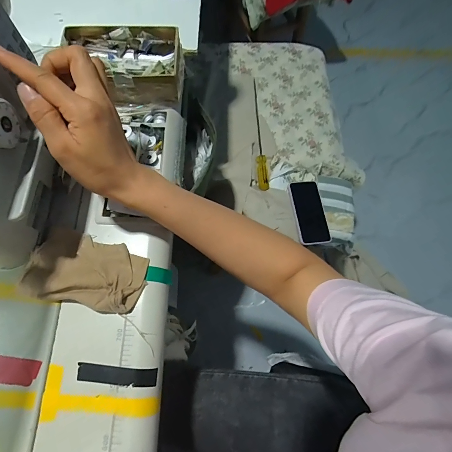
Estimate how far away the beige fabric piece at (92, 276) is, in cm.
32.1
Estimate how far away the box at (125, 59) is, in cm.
38.9
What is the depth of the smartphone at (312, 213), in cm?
67.6
